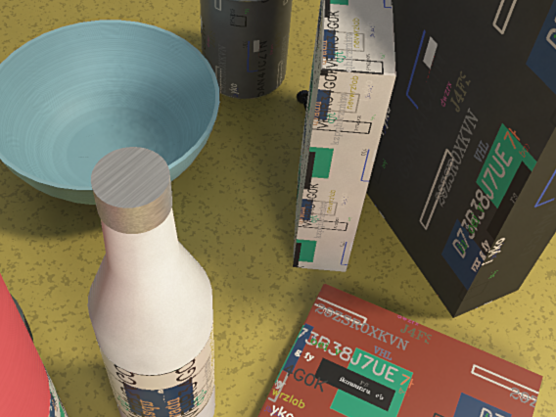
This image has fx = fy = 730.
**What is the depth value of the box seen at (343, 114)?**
398 mm

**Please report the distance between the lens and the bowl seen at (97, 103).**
601 mm

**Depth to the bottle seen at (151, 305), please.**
316 mm

